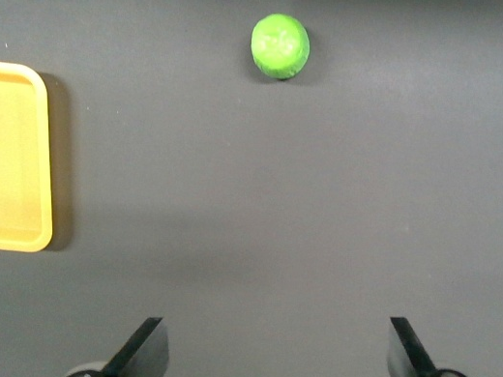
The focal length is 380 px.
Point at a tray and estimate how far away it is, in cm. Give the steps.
Pixel: (15, 120)
Edge pixels: (17, 65), (17, 249)
Apparent size = 249 - 65 = 184 px
True size: about 26.3 cm
Depth = focal length * true size / apparent size = 380 * 26.3 / 184 = 54.3 cm
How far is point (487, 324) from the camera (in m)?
0.59
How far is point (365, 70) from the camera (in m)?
0.52
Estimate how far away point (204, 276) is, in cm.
58.1
